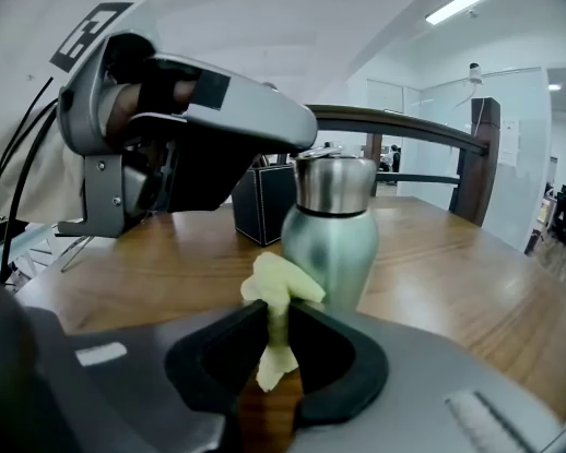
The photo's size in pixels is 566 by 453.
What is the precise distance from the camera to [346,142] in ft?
9.496

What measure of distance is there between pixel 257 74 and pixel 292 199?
5.275 meters

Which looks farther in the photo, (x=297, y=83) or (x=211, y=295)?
(x=297, y=83)

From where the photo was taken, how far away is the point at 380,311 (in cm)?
14.0

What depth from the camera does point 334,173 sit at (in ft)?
0.286

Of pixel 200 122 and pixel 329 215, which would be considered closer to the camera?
pixel 200 122

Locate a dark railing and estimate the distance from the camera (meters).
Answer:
(410, 123), 0.475 meters

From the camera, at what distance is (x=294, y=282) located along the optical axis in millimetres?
100

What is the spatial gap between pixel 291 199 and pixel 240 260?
127mm

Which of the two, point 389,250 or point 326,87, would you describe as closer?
point 389,250

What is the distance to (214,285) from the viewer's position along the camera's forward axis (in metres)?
0.185

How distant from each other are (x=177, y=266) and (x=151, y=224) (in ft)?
0.853

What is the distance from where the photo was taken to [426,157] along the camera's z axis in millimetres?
2688

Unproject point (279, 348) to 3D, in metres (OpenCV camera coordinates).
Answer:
(-0.002, 0.085, 0.101)

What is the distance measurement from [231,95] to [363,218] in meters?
0.102

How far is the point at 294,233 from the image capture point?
0.107 meters

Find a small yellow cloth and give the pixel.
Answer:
(280,286)

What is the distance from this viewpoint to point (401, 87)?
2362 mm

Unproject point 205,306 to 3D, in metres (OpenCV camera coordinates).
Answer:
(-0.081, 0.085, 0.156)
